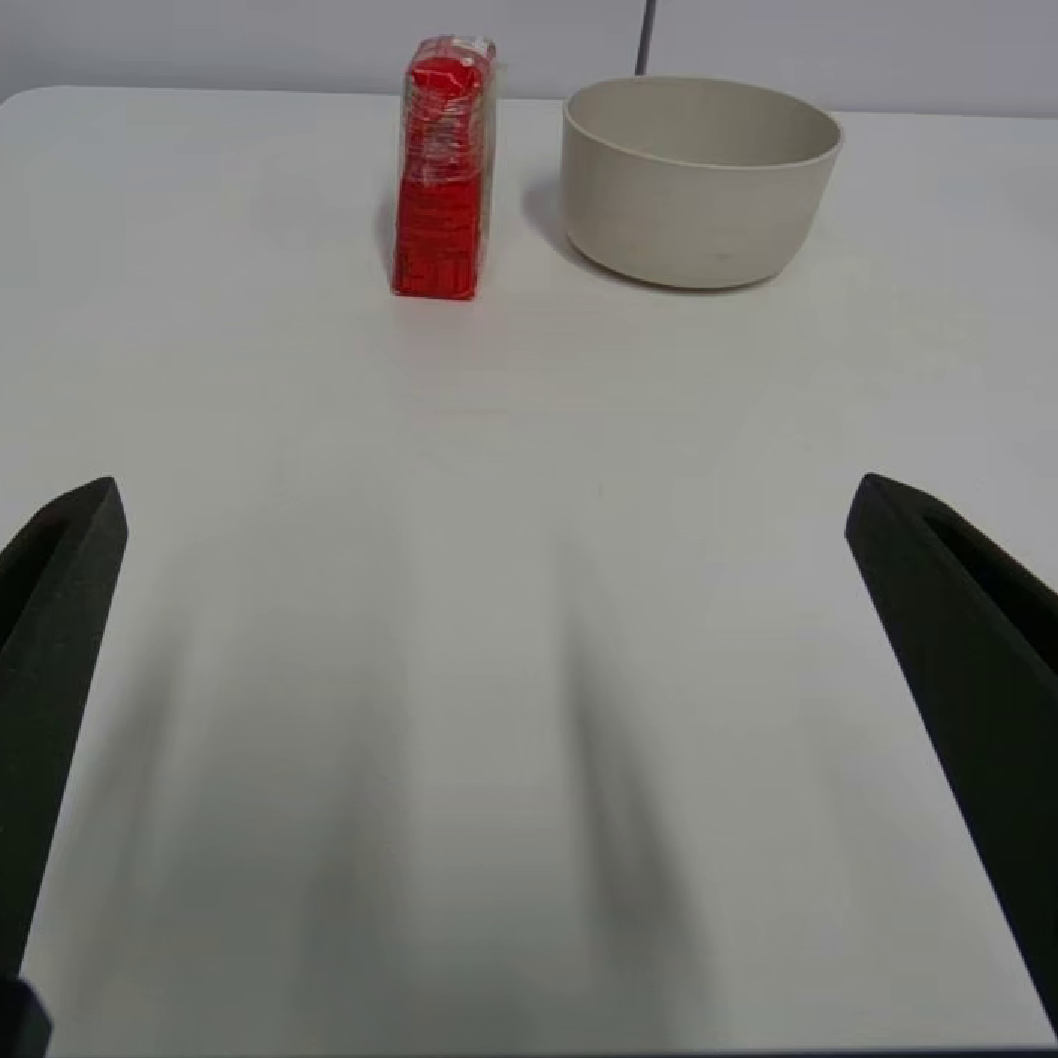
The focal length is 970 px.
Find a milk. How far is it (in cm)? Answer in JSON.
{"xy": [443, 169], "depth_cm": 35.2}
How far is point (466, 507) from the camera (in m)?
0.289
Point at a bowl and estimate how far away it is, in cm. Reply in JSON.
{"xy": [700, 178], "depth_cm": 35.3}
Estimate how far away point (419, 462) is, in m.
0.305
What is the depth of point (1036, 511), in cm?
29.5
